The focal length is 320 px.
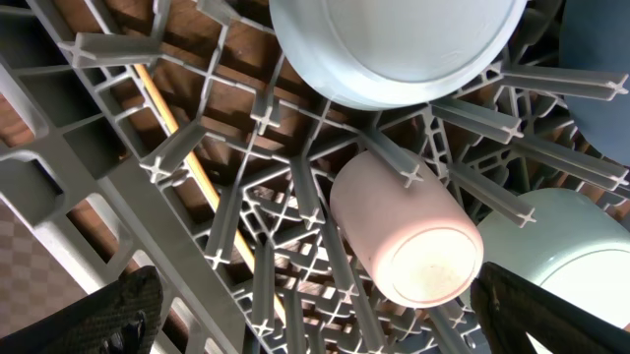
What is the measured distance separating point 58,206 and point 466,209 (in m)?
0.271

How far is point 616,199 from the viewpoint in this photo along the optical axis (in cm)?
26.6

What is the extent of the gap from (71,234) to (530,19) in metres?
0.287

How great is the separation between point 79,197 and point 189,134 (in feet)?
0.207

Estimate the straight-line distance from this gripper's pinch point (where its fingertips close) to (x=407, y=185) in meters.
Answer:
0.084

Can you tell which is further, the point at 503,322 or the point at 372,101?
the point at 372,101

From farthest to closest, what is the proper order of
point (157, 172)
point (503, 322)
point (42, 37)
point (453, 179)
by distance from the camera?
point (453, 179) > point (42, 37) > point (157, 172) > point (503, 322)

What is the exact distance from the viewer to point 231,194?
21.8cm

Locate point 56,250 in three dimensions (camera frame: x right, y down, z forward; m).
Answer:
(-0.114, 0.033, 0.141)

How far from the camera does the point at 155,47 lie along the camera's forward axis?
186 mm

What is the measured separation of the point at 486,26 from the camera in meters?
0.131

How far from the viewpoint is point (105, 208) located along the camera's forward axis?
175mm

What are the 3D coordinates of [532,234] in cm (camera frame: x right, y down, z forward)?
(13.7, 3.7, 19.7)

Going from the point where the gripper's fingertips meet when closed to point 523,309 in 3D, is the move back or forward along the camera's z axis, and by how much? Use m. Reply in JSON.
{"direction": "back", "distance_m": 0.025}

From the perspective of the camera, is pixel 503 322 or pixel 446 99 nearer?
pixel 503 322

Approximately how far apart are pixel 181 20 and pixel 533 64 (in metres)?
0.237

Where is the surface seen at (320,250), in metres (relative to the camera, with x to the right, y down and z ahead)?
(0.007, 0.060, 0.256)

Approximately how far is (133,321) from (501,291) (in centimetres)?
9.4

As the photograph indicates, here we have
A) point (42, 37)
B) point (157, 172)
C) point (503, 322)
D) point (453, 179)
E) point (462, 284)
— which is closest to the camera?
point (503, 322)

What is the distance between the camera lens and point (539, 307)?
6.6 cm

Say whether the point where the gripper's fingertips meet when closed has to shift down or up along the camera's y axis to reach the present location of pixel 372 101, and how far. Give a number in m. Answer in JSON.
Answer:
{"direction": "up", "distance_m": 0.070}

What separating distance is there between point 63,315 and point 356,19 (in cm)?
12.8

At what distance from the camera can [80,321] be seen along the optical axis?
0.065m

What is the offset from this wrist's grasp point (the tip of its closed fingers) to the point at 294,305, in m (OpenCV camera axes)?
(-0.014, 0.071, 0.165)

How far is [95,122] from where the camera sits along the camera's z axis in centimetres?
19.6

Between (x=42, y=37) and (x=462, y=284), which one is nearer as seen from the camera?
(x=462, y=284)

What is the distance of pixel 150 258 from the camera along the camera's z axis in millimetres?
190
